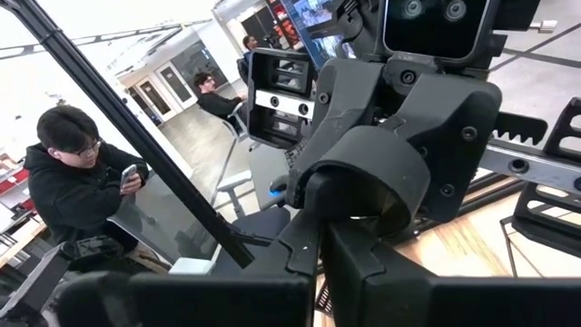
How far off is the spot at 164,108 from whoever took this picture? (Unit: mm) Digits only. 4870
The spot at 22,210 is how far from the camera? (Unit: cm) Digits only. 280.8
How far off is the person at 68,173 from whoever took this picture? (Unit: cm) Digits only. 133.4
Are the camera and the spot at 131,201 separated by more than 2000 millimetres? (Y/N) N
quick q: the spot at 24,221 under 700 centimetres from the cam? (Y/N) Y
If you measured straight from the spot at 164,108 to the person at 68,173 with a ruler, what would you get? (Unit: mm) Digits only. 3819
